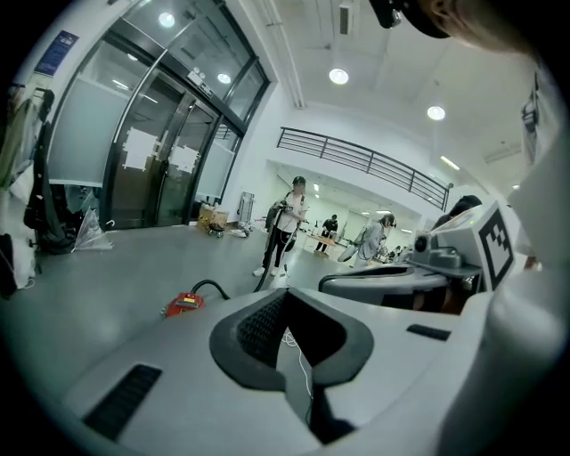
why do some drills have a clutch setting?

it limits the turning force so screws don't get overdriven or stripped.

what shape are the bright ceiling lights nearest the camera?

they're round.

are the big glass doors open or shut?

the glass doors look shut.

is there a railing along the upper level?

yes, a dark metal one.

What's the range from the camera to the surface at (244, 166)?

From the lens, the surface at (244, 166) is about 3.34 meters away.

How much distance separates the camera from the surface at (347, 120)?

The surface at (347, 120) has a depth from the camera of 3.64 meters.

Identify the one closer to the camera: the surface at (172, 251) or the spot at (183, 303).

Looking at the surface at (172, 251) and the spot at (183, 303), what sits nearer the lens is the spot at (183, 303).

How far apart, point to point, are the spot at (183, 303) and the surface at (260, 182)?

The straight-line distance between the spot at (183, 303) and the surface at (260, 182) is 4.40 meters.

